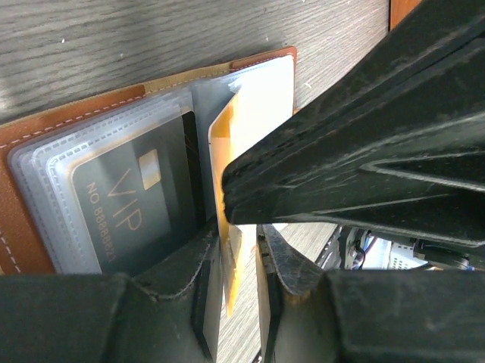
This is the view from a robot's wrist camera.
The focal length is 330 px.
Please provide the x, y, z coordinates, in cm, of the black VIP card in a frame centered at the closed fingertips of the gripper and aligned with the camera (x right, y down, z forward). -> (-2.9, -1.8, -5.4)
